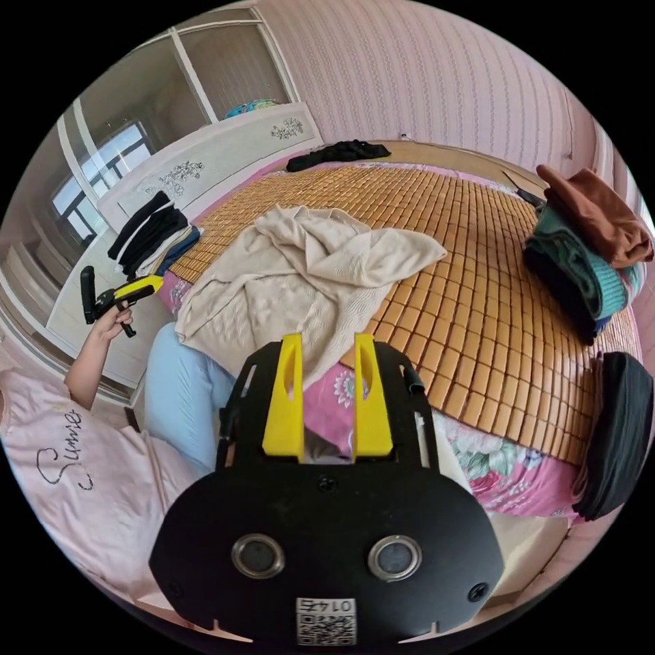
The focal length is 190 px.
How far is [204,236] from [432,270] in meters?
0.91

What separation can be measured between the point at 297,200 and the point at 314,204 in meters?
0.10

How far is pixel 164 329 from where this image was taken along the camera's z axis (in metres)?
0.46

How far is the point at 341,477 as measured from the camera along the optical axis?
4.5 centimetres

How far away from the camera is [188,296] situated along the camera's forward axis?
454 millimetres

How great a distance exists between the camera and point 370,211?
0.47 meters

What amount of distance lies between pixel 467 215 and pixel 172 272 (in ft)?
3.47

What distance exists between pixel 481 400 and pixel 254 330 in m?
0.37

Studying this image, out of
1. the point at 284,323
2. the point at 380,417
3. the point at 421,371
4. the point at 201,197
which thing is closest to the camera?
the point at 380,417

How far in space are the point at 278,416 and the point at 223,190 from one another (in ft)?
5.16

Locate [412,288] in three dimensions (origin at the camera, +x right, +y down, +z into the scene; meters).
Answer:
(0.150, -0.077, 0.305)

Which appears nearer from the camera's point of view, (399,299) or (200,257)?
(399,299)

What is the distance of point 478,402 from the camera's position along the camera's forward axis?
0.20 m

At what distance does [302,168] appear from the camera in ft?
2.98

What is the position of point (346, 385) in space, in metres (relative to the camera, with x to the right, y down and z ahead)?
(0.030, 0.072, 0.260)

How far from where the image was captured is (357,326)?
0.28 metres

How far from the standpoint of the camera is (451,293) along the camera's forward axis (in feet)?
0.92

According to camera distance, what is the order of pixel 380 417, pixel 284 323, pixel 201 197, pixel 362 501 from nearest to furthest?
pixel 362 501, pixel 380 417, pixel 284 323, pixel 201 197

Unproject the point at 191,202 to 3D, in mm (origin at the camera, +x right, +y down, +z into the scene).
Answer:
(-868, -849, 898)

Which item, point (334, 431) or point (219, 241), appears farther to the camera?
point (219, 241)

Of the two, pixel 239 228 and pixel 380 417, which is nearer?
pixel 380 417

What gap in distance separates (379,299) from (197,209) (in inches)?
54.01

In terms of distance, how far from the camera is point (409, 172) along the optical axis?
0.59 m
